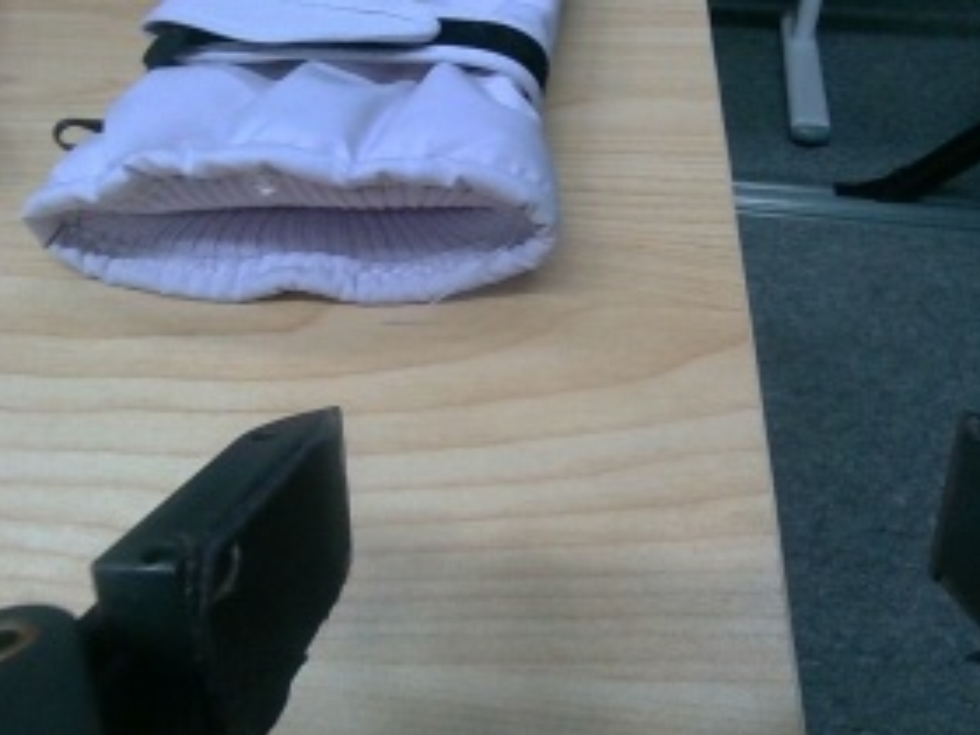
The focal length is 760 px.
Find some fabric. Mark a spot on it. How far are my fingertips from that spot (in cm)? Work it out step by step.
Where the fingertips would meet: pixel (625, 463), depth ~ 11.2 cm
Fabric: pixel (316, 162), depth ~ 15.2 cm
Ahead = object depth - fingertip depth = 15.2 - 11.2 = 4.0 cm
Right of the fingertips ~ -5.9 cm
Down from the fingertips ~ -5.8 cm
Distance = sqrt(ahead**2 + right**2 + down**2) = sqrt(4.0**2 + (-5.9)**2 + (-5.8)**2) = 9.2 cm
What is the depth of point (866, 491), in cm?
88.1
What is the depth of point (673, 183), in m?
0.208
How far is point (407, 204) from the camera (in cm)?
15.7
